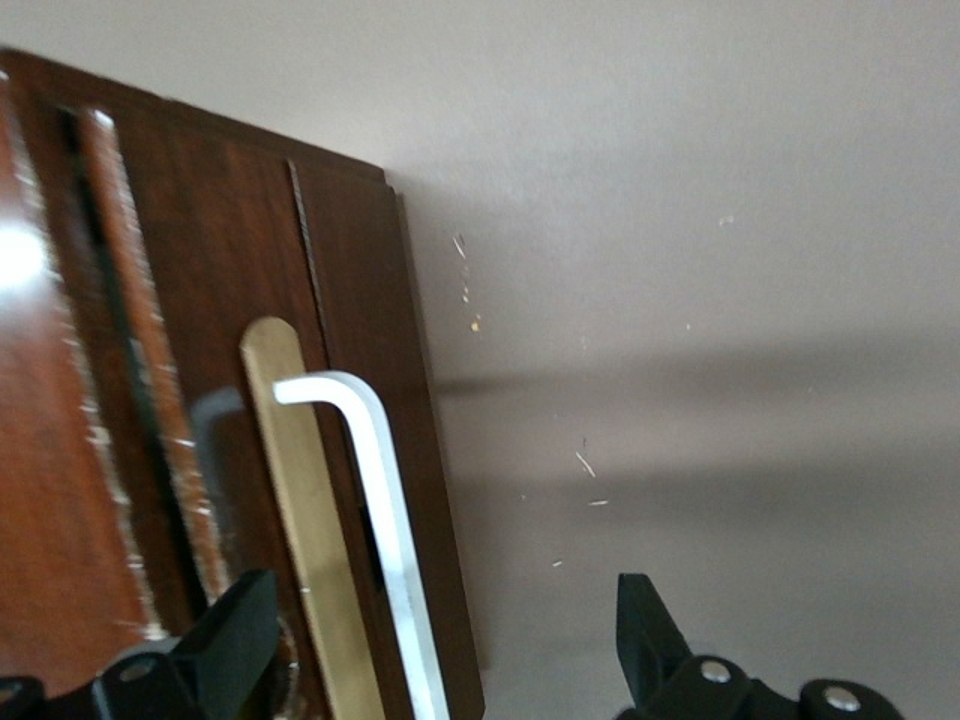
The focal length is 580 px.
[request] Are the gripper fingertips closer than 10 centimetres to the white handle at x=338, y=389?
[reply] Yes
